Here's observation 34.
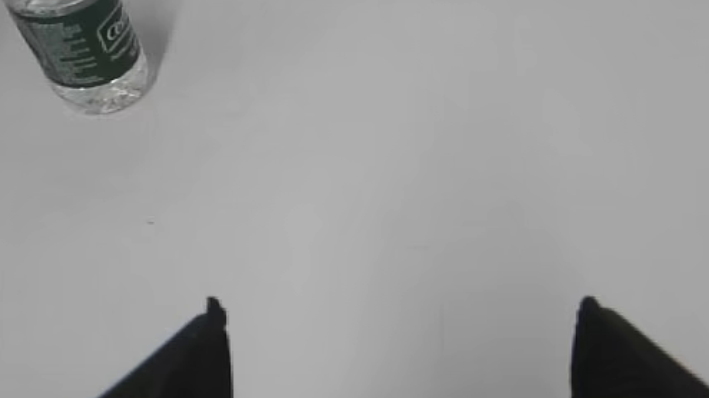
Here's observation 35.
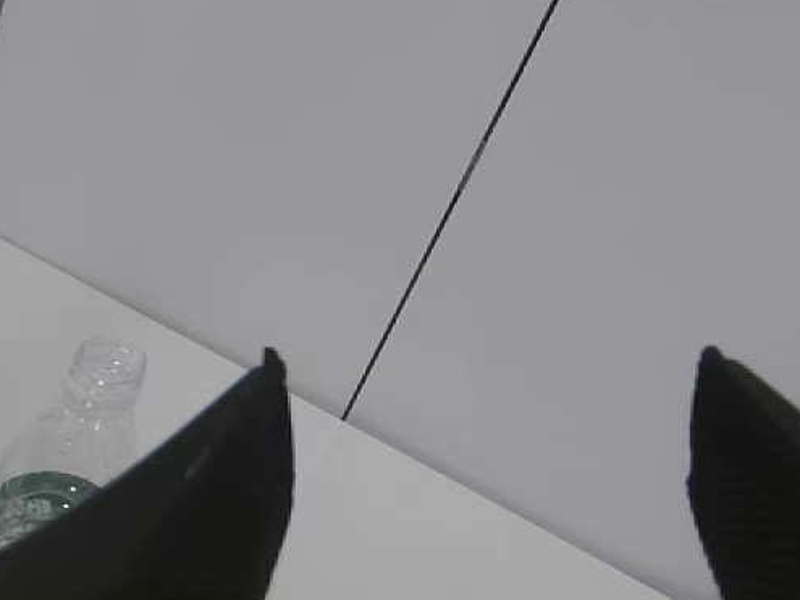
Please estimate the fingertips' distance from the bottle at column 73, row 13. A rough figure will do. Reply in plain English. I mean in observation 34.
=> Distance from the claw tips to the bottle at column 73, row 13 is estimated at 345 millimetres.
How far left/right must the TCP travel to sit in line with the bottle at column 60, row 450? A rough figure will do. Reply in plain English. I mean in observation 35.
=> The left/right displacement of the bottle at column 60, row 450 relative to the tool tip is 190 millimetres left.
